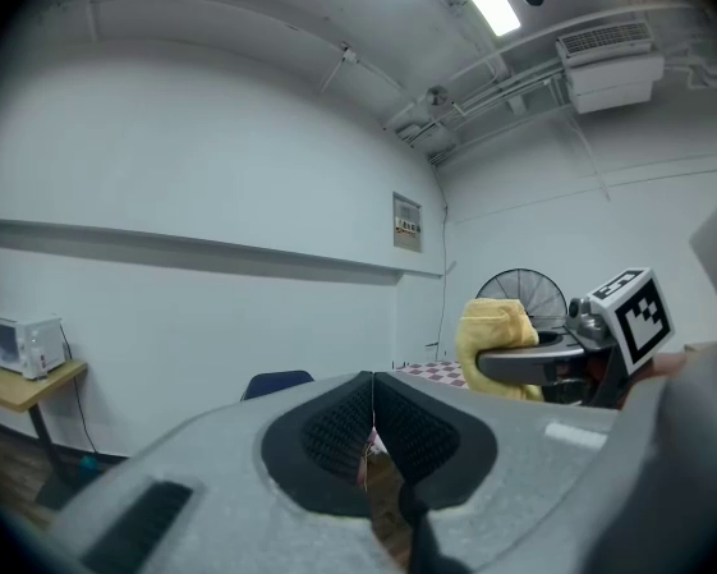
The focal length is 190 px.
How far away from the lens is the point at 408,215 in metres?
1.796

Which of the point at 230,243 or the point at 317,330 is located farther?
the point at 317,330

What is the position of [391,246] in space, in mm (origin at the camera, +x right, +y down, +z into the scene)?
(284, -353, 1612)

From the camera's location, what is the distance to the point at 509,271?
130.0 cm

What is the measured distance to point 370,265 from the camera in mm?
1535

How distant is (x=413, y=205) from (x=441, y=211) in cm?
52.9

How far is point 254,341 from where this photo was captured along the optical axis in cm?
111.0

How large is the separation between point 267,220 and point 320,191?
16.67 inches

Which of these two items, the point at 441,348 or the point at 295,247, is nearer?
the point at 295,247

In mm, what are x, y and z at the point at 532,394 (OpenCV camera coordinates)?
(175, 113, 139)

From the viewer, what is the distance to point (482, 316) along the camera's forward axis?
0.168m

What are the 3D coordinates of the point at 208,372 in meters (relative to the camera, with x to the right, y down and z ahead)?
(-0.877, 0.503, 0.936)

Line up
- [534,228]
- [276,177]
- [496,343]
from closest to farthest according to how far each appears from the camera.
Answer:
[496,343], [276,177], [534,228]

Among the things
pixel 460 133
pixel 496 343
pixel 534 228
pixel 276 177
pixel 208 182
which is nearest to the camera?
pixel 496 343

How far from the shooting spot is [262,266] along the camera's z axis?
3.784 feet

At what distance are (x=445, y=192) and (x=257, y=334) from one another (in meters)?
2.470

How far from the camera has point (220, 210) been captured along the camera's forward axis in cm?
87.9

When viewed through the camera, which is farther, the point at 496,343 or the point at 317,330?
the point at 317,330

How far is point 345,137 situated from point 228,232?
1193 mm

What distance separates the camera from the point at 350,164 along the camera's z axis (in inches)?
54.22

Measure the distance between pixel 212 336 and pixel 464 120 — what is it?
288.6 cm

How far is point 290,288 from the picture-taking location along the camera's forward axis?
1.257m

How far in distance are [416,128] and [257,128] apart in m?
1.567
